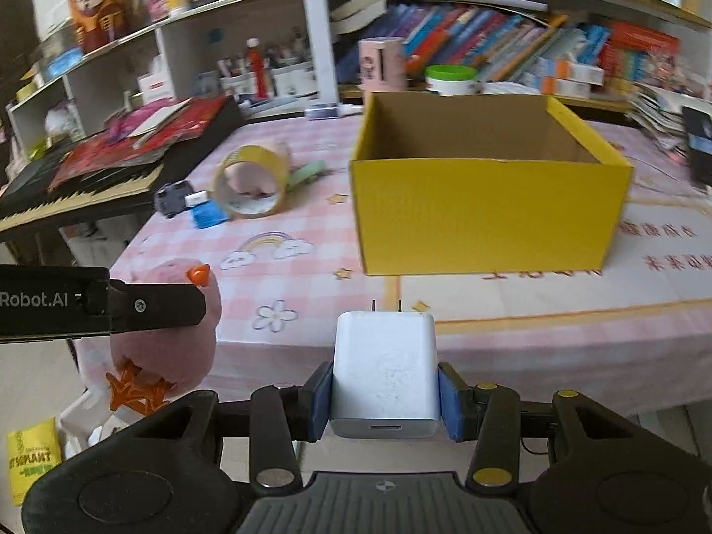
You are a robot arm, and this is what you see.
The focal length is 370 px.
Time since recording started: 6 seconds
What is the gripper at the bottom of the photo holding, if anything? A white charger
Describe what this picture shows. A robot gripper holds a white charger in front of a table with a pink checked cloth and an open yellow box, while a pink plush toy hangs from another arm at the left and shelves of books stand behind.
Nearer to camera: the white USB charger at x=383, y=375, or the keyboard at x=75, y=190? the white USB charger
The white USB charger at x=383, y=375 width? approximately 0.035 m
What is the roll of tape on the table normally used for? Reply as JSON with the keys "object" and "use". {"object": "roll of tape", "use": "sticking things together or sealing packages"}
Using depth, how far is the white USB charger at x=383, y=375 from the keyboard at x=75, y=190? approximately 0.883 m
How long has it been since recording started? 6 seconds
